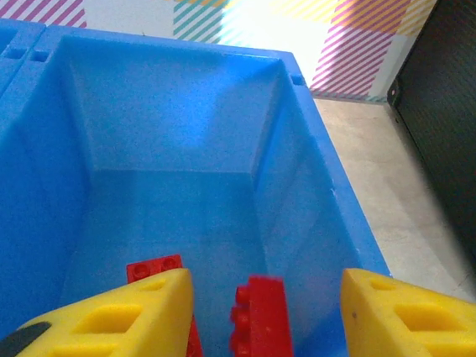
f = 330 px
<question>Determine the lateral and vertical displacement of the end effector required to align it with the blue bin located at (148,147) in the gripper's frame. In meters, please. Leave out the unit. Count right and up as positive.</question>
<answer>(-0.088, -0.026)</answer>
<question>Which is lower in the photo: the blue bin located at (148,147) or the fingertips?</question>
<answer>the fingertips</answer>
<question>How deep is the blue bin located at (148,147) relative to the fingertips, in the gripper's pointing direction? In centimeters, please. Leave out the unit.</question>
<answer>16.2</answer>
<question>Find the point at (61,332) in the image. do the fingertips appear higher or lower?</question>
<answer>higher</answer>
